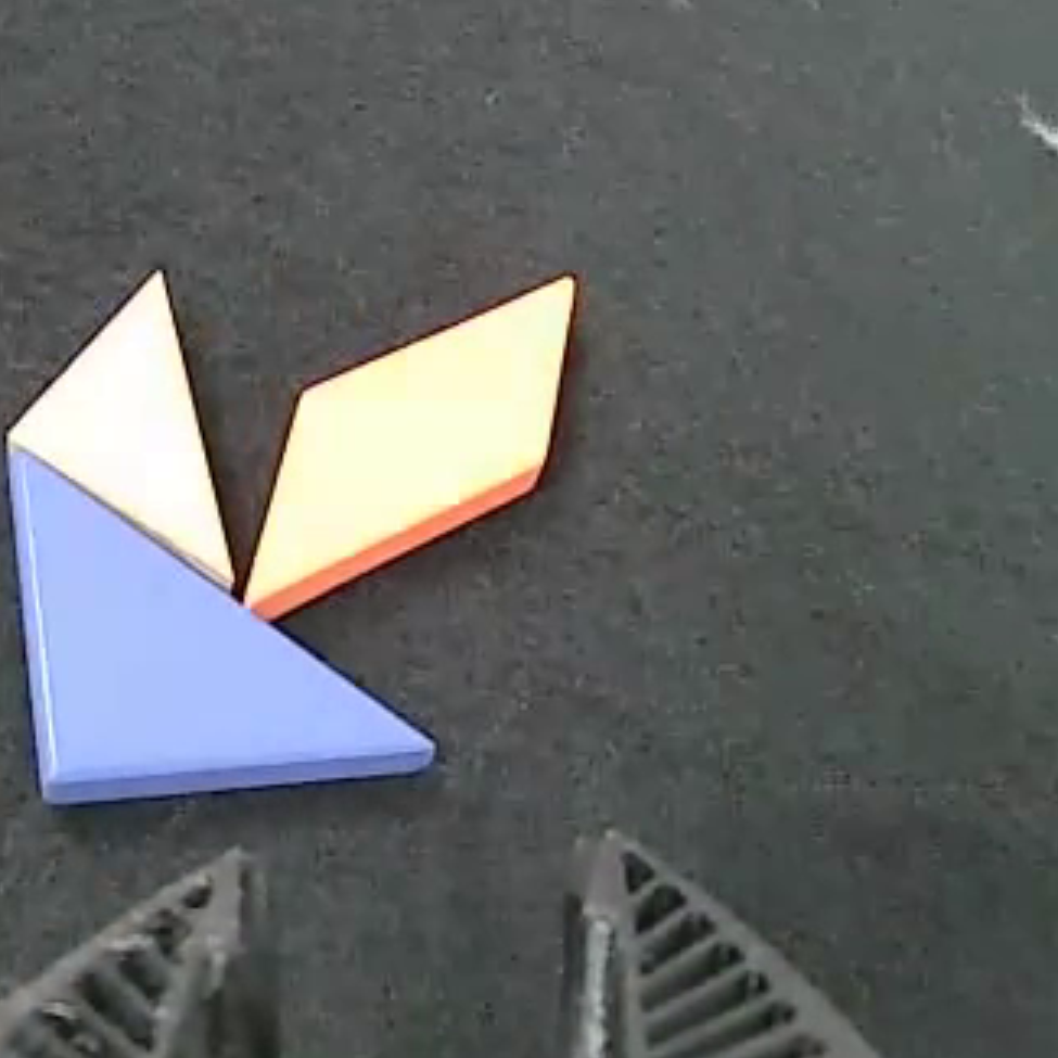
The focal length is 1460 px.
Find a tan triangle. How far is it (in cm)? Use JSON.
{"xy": [141, 421], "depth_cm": 20.0}
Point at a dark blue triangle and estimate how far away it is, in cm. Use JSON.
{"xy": [164, 665], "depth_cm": 18.3}
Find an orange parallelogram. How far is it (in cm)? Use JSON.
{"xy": [415, 434], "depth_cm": 20.5}
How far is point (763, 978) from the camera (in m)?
0.111
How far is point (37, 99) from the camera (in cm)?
22.5
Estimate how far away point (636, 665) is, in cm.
20.2
